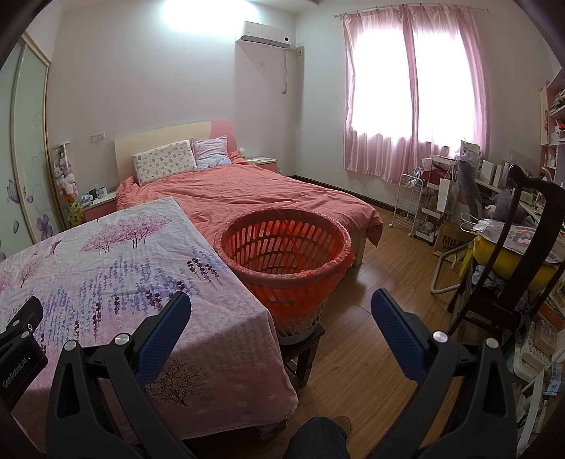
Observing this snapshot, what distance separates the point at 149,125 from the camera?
1880 mm

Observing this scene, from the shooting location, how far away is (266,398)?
275 millimetres

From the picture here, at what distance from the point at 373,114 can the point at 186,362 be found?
2.68 metres

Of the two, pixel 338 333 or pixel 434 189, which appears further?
pixel 434 189

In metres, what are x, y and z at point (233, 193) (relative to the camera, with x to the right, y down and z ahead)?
(-0.344, -0.258, 1.493)

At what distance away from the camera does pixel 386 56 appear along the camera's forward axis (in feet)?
5.34

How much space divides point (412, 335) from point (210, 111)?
2.82 m

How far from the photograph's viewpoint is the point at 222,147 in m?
2.37

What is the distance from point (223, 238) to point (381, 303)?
0.40 m

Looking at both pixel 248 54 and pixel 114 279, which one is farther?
pixel 248 54

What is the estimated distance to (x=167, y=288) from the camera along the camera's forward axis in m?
0.27

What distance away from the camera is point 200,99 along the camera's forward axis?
2.13 m

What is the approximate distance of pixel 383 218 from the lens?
2.17 metres

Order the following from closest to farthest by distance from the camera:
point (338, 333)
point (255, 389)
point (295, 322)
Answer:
point (255, 389)
point (295, 322)
point (338, 333)

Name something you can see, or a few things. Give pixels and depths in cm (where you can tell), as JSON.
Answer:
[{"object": "small dark stool", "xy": [303, 347], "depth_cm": 47.6}, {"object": "round orange slatted basket", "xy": [284, 254], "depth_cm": 58.7}, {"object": "coral cover", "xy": [247, 190], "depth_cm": 153.4}, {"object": "floral cloth", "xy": [117, 261], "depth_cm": 31.8}, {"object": "dark wooden chair", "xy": [534, 247]}]

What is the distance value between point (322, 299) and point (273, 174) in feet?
5.59

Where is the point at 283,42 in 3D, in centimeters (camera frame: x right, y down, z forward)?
(1.2, -268.9, 226.3)

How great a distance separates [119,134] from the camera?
1692 millimetres
